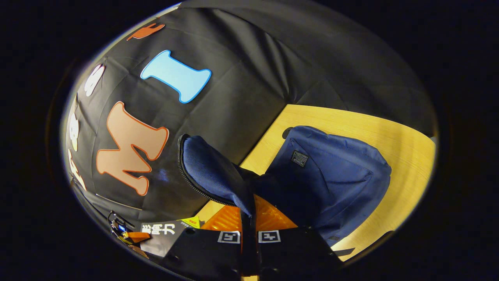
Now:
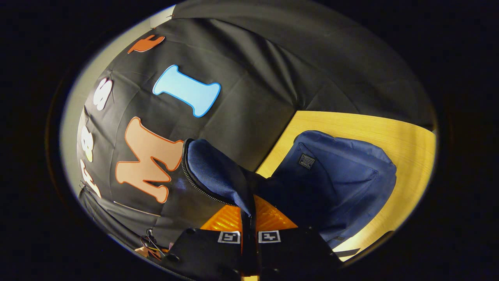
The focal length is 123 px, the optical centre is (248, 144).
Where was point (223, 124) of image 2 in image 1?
[210, 112]
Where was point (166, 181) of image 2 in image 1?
[147, 171]
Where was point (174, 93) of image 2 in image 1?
[162, 78]
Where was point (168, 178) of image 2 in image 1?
[149, 169]
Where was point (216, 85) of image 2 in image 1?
[207, 71]
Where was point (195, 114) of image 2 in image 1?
[181, 100]
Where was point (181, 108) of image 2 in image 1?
[167, 93]
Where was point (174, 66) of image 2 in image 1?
[167, 51]
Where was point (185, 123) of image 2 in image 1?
[170, 110]
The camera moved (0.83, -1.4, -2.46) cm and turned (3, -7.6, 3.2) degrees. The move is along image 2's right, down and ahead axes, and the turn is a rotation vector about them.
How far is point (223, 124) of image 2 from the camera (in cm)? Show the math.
Same point in image 1: (210, 112)
Lens distortion: too large to triangulate
Depth by eye ≈ 46.0 cm
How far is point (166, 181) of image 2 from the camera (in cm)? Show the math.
Same point in image 1: (147, 171)
Lens distortion: too large to triangulate
Depth by eye ≈ 41.1 cm
